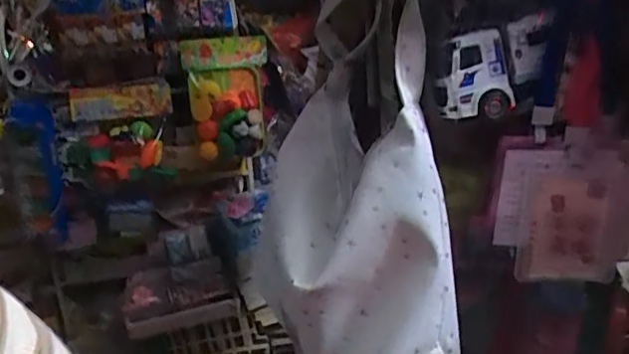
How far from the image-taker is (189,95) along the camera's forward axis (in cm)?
145.2

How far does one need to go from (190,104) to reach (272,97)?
27.0cm

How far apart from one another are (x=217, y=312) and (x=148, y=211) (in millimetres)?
317

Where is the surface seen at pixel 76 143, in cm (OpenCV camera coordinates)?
(-57.8, -8.1, 144.1)

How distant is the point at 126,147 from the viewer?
4.782ft

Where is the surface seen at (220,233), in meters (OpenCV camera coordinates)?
(-0.249, 0.149, 1.574)

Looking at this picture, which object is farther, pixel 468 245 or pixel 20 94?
pixel 20 94

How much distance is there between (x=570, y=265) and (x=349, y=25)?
343 mm

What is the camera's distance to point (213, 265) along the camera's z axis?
62.23 inches

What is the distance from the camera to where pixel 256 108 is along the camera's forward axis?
148.2 cm

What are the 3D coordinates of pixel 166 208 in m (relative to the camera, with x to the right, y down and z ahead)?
(-0.388, 0.082, 1.562)

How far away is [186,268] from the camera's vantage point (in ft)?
5.256

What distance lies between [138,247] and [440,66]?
3.835 ft

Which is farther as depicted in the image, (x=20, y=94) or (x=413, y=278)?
(x=20, y=94)

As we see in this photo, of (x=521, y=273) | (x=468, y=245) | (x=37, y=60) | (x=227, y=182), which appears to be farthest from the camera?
(x=227, y=182)

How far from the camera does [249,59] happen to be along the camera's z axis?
54.78 inches

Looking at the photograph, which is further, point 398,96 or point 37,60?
point 37,60

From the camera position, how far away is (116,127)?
4.737 ft

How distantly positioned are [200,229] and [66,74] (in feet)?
1.680

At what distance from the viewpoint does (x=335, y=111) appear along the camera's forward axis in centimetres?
68.1

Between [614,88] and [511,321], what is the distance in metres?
0.314

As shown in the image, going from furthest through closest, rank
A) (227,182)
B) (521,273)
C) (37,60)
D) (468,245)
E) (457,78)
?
(227,182)
(37,60)
(468,245)
(521,273)
(457,78)

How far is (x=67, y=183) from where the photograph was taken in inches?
57.25
